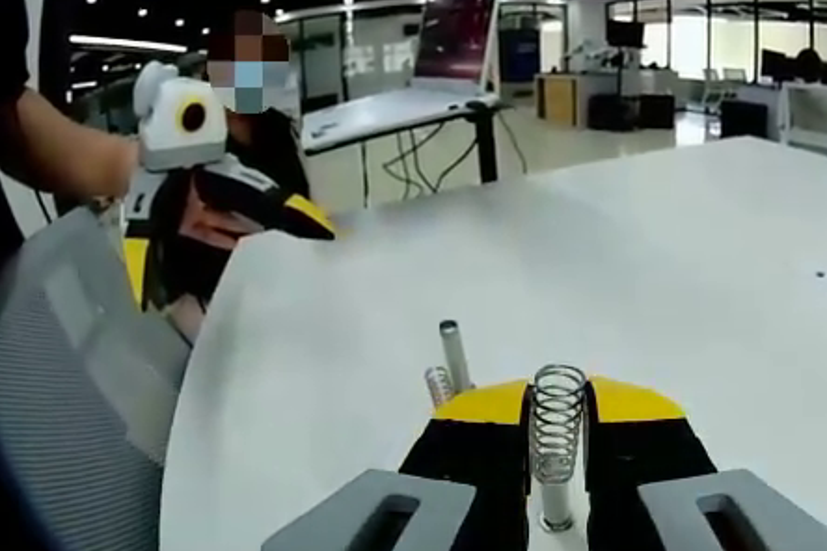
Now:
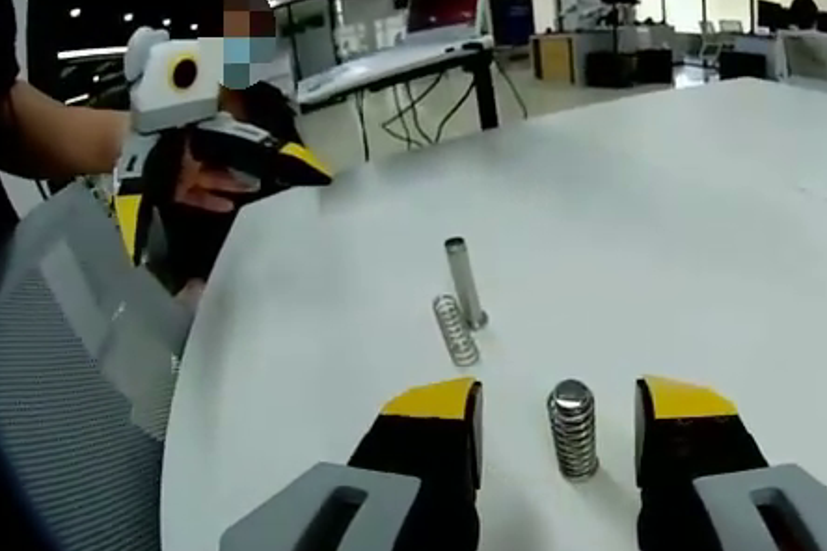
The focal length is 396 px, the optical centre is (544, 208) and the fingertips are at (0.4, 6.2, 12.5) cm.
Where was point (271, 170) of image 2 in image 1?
[275, 219]
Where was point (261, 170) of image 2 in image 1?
[266, 218]
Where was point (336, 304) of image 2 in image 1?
[335, 352]
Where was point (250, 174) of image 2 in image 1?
[254, 220]
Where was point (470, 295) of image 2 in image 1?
[461, 370]
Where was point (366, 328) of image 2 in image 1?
[362, 385]
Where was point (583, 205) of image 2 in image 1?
[573, 278]
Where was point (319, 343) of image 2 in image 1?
[318, 395]
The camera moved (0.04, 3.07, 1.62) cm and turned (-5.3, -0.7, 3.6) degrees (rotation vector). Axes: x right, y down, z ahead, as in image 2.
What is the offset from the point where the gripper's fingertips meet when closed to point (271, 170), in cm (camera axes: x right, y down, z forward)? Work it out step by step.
Same point in image 1: (275, 219)
Lens distortion: too large to triangulate
Depth ≈ 22.8 cm
Right of the camera ≈ -19.1 cm
Down from the camera ≈ -2.7 cm
Offset = (right, down, depth) − fingertips = (-19.1, -2.7, 22.8) − (0.4, 6.2, 12.5) = (-19.5, -8.9, 10.3) cm
Is that point where the fingertips would close? no
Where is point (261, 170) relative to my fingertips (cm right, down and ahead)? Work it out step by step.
Same point in image 1: (266, 218)
Lens distortion: too large to triangulate
Depth ≈ 22.7 cm
Right of the camera ≈ -20.0 cm
Down from the camera ≈ -2.7 cm
Offset = (right, down, depth) − fingertips = (-20.0, -2.7, 22.7) − (0.4, 6.2, 12.5) = (-20.4, -8.9, 10.2) cm
Is that point where the fingertips would close? no
